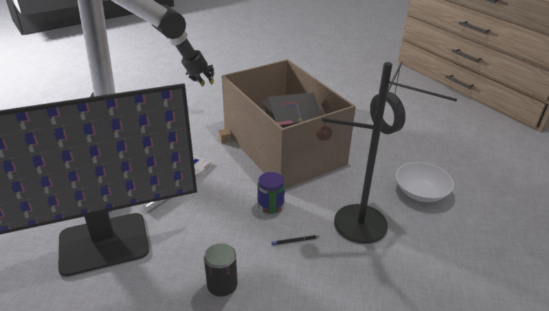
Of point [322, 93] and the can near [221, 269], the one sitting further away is point [322, 93].
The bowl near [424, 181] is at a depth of 144 cm.
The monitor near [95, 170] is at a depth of 108 cm.
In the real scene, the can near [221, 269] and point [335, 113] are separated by 58 cm, point to point.
